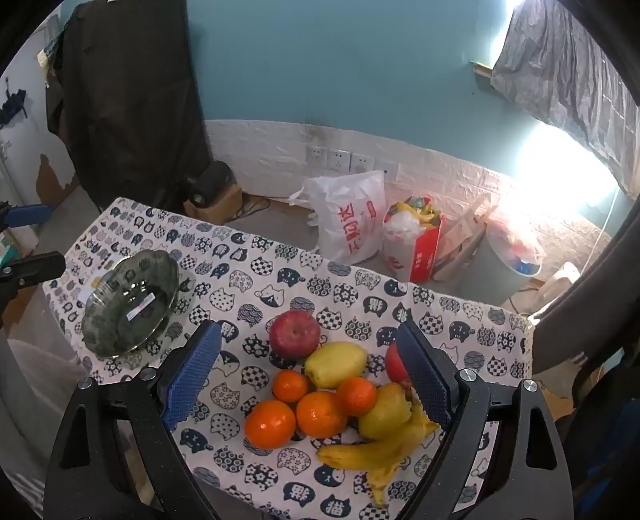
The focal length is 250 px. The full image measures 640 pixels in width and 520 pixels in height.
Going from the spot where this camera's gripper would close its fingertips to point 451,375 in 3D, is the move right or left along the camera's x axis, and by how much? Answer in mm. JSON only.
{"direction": "right", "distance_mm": 50}

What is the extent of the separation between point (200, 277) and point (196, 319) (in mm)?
97

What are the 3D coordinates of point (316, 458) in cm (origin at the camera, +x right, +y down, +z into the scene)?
(0.9, 25.6, 24.2)

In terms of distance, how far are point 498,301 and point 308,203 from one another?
752mm

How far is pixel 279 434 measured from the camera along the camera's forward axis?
22.3 centimetres

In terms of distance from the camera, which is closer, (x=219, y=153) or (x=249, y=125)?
(x=249, y=125)

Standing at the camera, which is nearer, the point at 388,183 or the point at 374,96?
the point at 374,96

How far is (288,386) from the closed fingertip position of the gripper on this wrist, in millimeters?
194

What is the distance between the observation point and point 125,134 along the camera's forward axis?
58.8cm

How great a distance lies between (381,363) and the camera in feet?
1.075

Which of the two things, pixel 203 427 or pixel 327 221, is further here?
pixel 327 221

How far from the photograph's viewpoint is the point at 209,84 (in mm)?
761

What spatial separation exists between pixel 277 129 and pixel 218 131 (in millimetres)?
303

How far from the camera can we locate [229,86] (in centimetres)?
74.5

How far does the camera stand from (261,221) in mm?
1067

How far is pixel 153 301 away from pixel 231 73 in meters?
0.835

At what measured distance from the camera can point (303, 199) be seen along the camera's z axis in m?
0.838

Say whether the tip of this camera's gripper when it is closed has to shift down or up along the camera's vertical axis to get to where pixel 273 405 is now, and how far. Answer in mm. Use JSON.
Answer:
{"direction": "down", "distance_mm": 133}

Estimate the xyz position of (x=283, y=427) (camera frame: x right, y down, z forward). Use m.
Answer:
(-0.030, 0.188, 0.229)

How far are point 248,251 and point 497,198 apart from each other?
0.776m

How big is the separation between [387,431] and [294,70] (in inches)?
36.33

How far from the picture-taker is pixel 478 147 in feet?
1.874

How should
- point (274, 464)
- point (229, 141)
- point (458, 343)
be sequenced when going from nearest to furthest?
point (274, 464)
point (458, 343)
point (229, 141)

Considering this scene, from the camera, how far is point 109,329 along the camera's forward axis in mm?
353

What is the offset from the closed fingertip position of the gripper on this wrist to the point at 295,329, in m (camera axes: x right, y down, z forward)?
(-0.019, 0.054, 0.181)

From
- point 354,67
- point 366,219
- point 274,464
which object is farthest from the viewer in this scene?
point 366,219

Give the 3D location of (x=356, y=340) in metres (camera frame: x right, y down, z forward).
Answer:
(0.072, 0.124, 0.358)
